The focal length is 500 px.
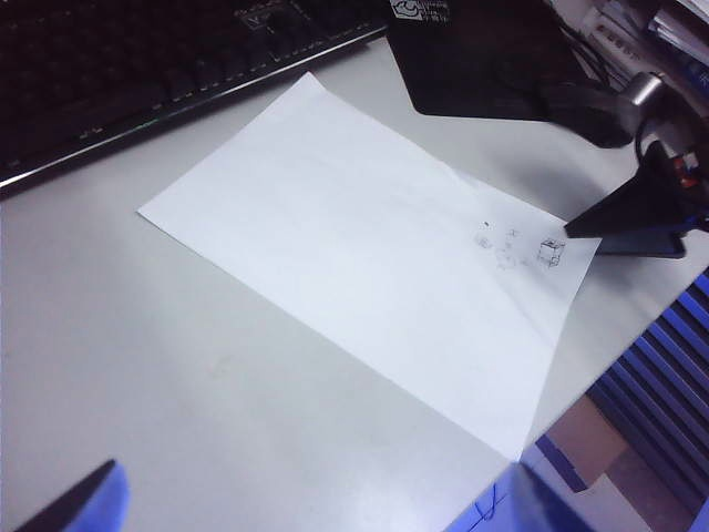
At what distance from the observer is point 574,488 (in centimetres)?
100.4

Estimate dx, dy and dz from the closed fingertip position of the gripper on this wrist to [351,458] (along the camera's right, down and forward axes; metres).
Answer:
(0.002, 0.072, 0.194)

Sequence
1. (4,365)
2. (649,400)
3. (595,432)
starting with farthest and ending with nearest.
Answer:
(595,432) → (649,400) → (4,365)

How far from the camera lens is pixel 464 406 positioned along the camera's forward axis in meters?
0.326

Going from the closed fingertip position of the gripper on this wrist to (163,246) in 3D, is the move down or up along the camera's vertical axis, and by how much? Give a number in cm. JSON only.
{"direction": "up", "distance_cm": 5.1}

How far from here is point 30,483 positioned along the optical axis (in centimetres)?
24.1

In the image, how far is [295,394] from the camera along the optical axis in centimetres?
30.0

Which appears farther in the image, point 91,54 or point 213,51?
point 213,51

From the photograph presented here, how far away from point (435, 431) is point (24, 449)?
0.221 m

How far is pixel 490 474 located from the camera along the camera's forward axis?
307 millimetres

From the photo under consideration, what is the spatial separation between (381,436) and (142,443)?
13.2 centimetres

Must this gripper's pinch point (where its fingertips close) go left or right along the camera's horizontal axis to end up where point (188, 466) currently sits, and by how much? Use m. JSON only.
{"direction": "left", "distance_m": 0.082}

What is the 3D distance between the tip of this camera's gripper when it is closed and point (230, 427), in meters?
0.203

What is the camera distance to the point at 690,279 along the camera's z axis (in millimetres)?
457

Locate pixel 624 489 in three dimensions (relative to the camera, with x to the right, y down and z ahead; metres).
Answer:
(0.520, 0.444, 1.009)

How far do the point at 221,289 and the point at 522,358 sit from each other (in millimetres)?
214

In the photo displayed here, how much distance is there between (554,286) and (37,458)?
1.182ft

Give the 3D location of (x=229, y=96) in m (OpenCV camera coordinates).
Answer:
(-0.107, -0.136, 0.403)

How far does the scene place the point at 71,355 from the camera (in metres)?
0.278

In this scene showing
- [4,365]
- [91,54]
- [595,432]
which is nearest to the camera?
[4,365]

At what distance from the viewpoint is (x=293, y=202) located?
0.379 meters

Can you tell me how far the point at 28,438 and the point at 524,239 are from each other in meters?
0.366

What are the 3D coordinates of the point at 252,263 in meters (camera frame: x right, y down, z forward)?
(-0.076, -0.003, 0.341)

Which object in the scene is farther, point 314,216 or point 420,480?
point 314,216

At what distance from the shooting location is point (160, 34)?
0.375 metres

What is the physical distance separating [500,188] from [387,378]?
0.725 ft
